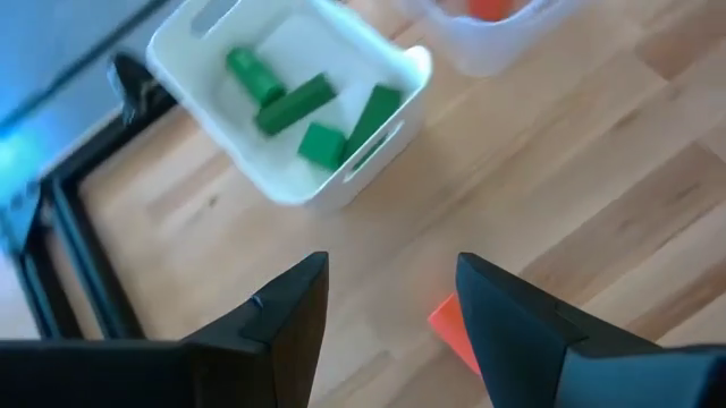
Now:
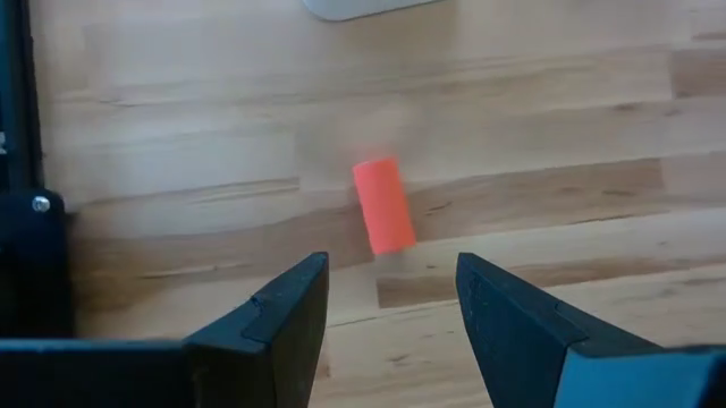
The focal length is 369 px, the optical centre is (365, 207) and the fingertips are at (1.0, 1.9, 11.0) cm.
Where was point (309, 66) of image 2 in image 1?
[346, 251]
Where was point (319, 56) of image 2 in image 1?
[349, 238]
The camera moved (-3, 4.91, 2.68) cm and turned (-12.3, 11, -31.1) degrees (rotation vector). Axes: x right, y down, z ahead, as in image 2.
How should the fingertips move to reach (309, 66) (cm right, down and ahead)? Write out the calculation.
Same point in image 1: (346, 251)
Lens distortion: small
Corrected for the turn = (346, 251) rotated by (12.3, -11, 31.1) degrees = (277, 139)
Parallax in y = 139 - 66 = 73 px
Pixels from centre = 139 - 207 = -68 px
Depth = (focal length * move down - pixels from centre * move ahead) / parallax = (369 * 4.91 - (-68) * 2.68) / 73 = (1811.79 - (-182.24)) / 73 = 1994.03 / 73 = 27.3 cm
Right of the camera = (x - centre x) * depth / focal length = (309 - 365) * 27.3 / 369 = -4.1 cm
Down from the camera = (y - centre y) * depth / focal length = (66 - 207) * 27.3 / 369 = -10.4 cm
Offset = (right, down, depth) - fingertips = (-4.1, -10.4, 27.3) - (1.0, 1.9, 11.0) = (-5.1, -12.3, 16.3) cm
Between the fingers? no
